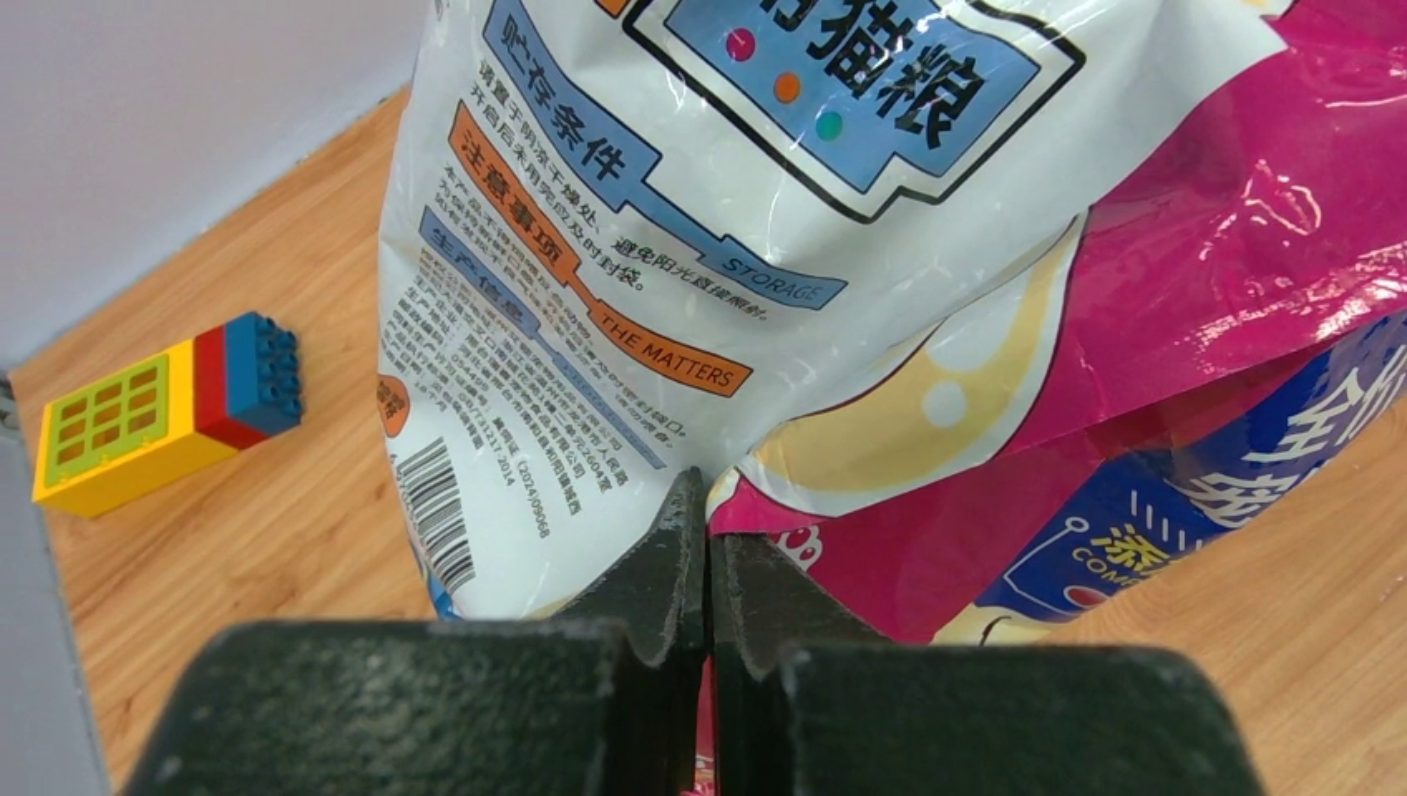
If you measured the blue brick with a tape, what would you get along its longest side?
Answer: 7 centimeters
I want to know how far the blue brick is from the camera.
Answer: 39 centimeters
